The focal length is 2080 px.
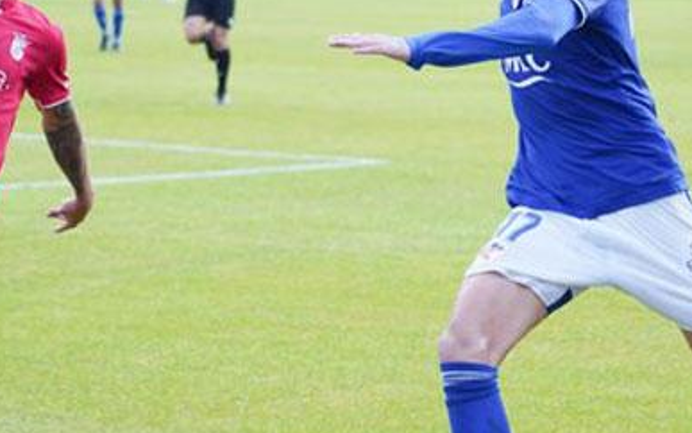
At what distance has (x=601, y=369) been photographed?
1042cm

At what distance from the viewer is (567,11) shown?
21.3 feet

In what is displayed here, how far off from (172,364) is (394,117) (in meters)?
13.3

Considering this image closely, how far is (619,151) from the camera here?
6977mm

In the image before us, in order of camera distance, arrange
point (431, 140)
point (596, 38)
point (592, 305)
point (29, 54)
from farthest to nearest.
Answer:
point (431, 140) → point (592, 305) → point (29, 54) → point (596, 38)

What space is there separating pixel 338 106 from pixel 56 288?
12.3 metres

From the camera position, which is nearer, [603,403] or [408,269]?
[603,403]

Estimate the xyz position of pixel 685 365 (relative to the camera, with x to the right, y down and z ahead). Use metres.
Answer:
(1.72, 0.76, 10.52)

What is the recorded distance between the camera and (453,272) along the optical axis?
43.3 ft

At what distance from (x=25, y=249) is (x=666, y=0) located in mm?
42107

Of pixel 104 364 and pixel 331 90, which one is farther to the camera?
pixel 331 90

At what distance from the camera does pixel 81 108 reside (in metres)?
23.6

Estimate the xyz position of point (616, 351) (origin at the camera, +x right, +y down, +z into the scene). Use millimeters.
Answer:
(1417, 708, 10897)

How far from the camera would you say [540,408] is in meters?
9.50

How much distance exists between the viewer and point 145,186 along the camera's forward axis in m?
17.1

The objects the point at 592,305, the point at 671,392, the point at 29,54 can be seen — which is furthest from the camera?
the point at 592,305

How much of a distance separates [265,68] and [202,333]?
61.9ft

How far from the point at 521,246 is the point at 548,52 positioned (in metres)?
0.65

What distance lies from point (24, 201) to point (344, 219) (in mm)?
2615

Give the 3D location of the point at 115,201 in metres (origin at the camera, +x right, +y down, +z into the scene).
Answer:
(-1.79, -0.12, 16.21)

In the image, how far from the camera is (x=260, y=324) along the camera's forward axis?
37.5 ft

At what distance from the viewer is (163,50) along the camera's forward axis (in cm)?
3381

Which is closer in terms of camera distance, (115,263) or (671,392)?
(671,392)
